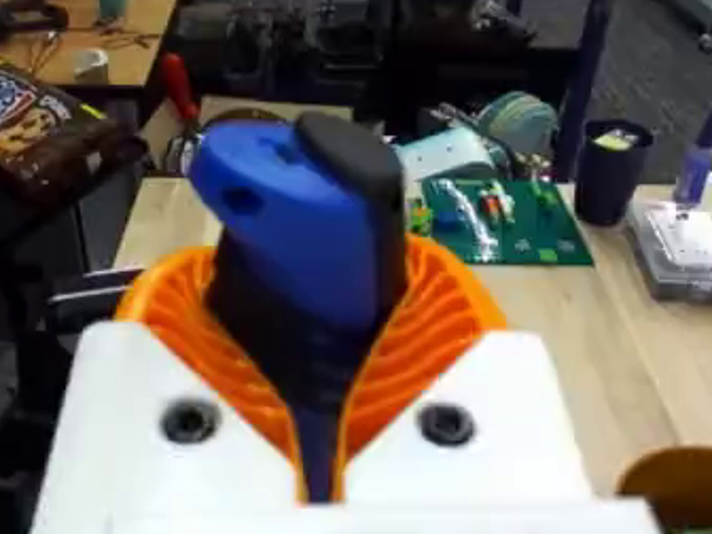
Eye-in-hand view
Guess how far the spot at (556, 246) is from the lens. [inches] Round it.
34 in

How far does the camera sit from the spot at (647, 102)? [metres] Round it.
3.18 m

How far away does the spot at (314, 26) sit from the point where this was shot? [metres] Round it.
2.85 m

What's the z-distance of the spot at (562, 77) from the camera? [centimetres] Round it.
245 cm

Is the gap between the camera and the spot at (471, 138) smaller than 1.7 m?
yes

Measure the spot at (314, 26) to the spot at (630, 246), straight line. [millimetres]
2209 mm

